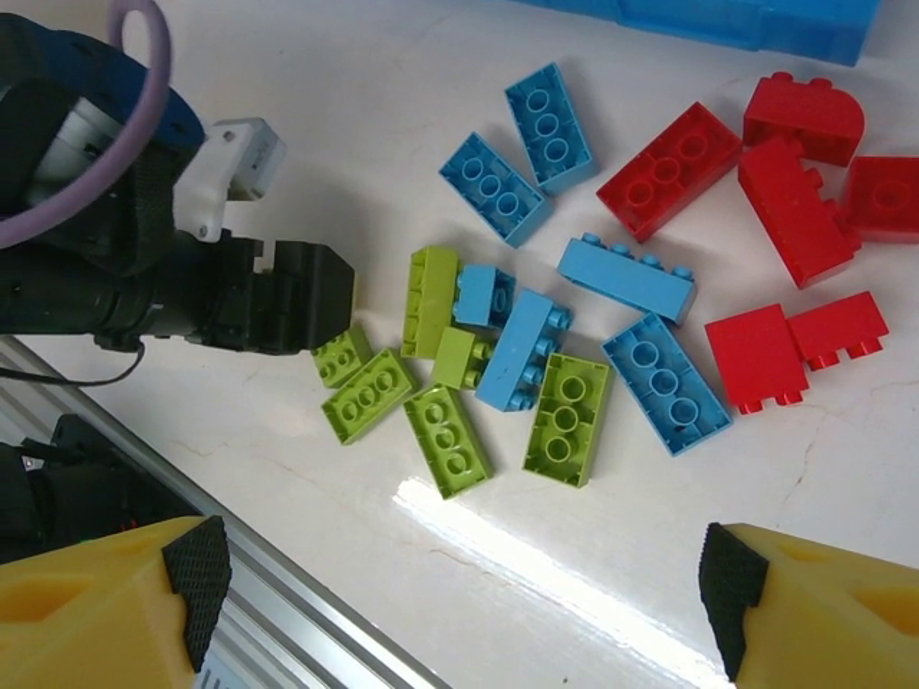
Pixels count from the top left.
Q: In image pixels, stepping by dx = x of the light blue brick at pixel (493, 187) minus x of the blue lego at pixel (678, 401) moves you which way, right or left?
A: Left
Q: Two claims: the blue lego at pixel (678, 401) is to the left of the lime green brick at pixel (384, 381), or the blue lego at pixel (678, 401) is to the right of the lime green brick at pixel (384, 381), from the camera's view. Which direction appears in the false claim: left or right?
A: Left
